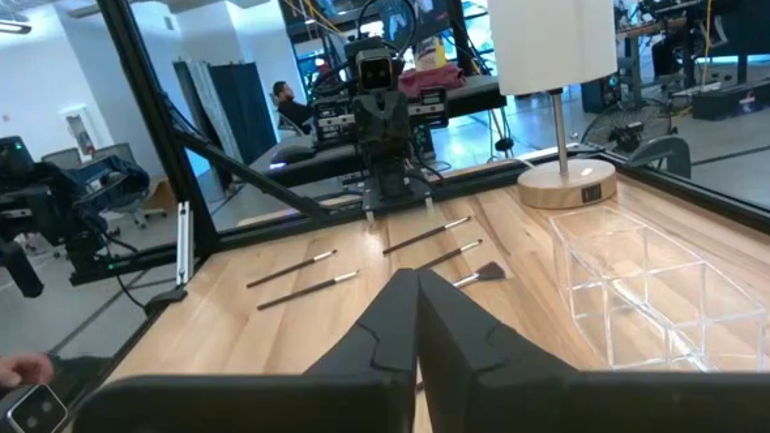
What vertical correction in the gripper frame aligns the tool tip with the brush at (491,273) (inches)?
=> 6.9 in down
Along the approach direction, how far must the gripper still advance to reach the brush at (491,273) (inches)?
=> 13.0 in
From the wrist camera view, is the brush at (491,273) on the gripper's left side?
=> no
